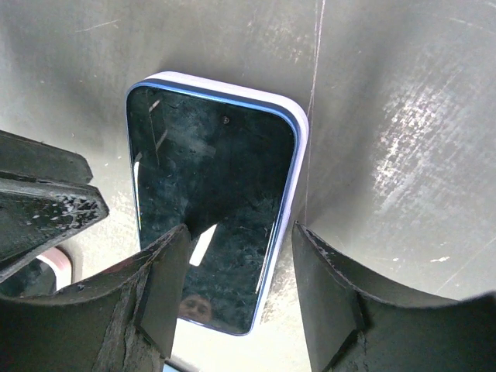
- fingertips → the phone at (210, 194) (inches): 1.0
